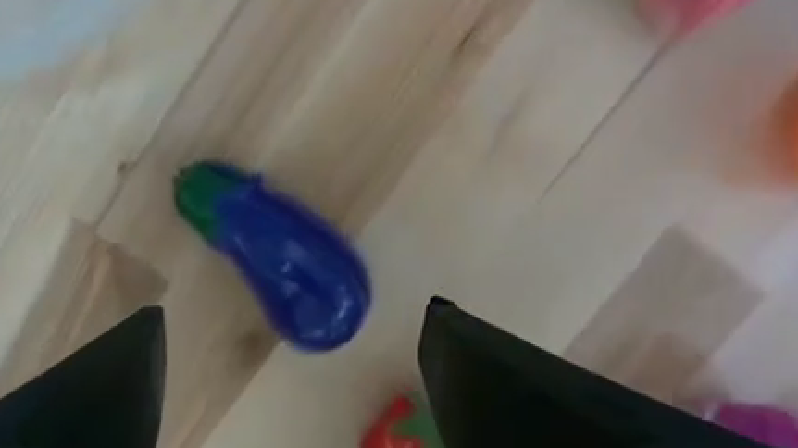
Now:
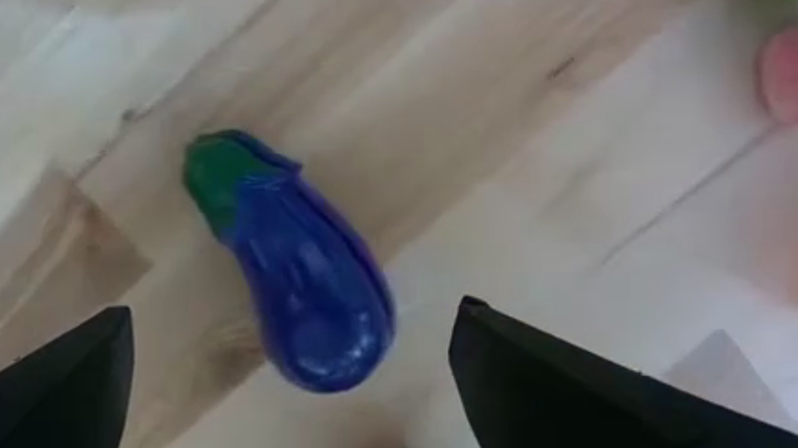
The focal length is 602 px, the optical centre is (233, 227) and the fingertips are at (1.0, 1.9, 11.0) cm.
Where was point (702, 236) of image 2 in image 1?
[632, 146]
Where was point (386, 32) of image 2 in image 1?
[313, 44]
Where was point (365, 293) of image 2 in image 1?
[340, 269]
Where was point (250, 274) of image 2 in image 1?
[245, 272]
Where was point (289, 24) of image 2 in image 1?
[233, 60]
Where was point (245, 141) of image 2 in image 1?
[215, 167]
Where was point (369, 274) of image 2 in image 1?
[339, 253]
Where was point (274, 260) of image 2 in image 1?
[261, 256]
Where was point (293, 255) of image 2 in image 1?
[275, 249]
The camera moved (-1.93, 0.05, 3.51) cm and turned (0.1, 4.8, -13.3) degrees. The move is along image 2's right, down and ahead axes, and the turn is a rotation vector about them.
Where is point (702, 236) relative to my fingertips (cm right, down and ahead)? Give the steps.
In image 1: (632, 146)
Lens distortion: small
Corrected for the turn = (632, 146) rotated by (-0.1, -4.8, 13.3) degrees = (571, 235)
Disparity in x = 571 - 702 = -131 px
Pixels from centre = 571 - 233 = 338 px
Depth = (focal length * move right - pixels from centre * move ahead) / disparity = (602 * (-1.93) - 338 * 3.51) / (-131) = (-1161.86 - 1186.38) / (-131) = -2348.24 / (-131) = 17.9 cm
Right of the camera ≈ 14.1 cm
Down from the camera ≈ 0.3 cm
Offset = (right, down, depth) - fingertips = (14.1, 0.3, 17.9) - (1.0, 1.9, 11.0) = (13.1, -1.6, 6.9) cm
If I closed now, would that point be between the fingertips? no
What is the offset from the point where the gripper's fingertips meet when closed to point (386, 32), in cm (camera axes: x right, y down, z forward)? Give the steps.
In image 1: (313, 44)
Lens distortion: small
Corrected for the turn = (313, 44) rotated by (-0.1, -4.8, 13.3) degrees = (302, 64)
Disparity in x = 302 - 386 = -84 px
Pixels from centre = 302 - 233 = 69 px
Depth = (focal length * move right - pixels from centre * move ahead) / disparity = (602 * (-1.93) - 69 * 3.51) / (-84) = (-1161.86 - 242.19) / (-84) = -1404.05 / (-84) = 16.7 cm
Right of the camera = (x - centre x) * depth / focal length = (386 - 233) * 16.7 / 602 = 4.2 cm
Down from the camera = (y - centre y) * depth / focal length = (32 - 227) * 16.7 / 602 = -5.4 cm
Offset = (right, down, depth) - fingertips = (4.2, -5.4, 16.7) - (1.0, 1.9, 11.0) = (3.2, -7.3, 5.7) cm
If I closed now, would that point be between the fingertips? no
